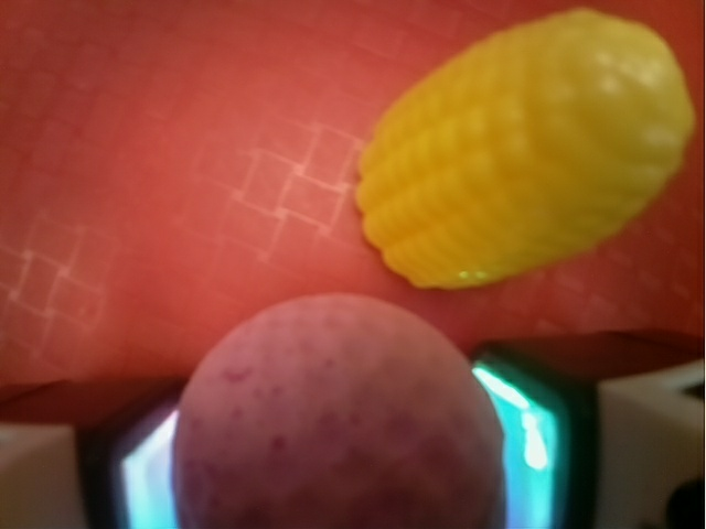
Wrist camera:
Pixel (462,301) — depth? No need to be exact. ~8 centimetres
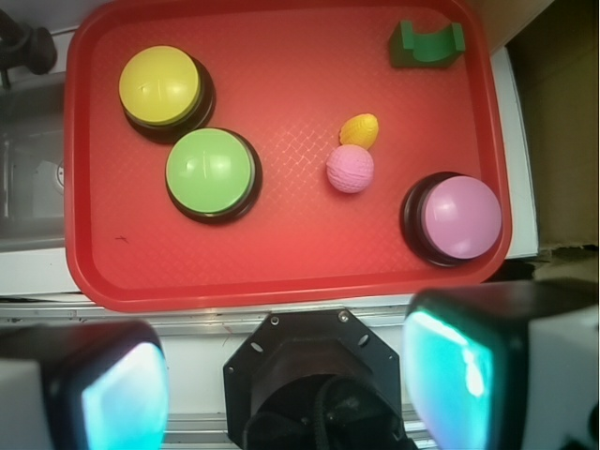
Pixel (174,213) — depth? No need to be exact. ~29 centimetres
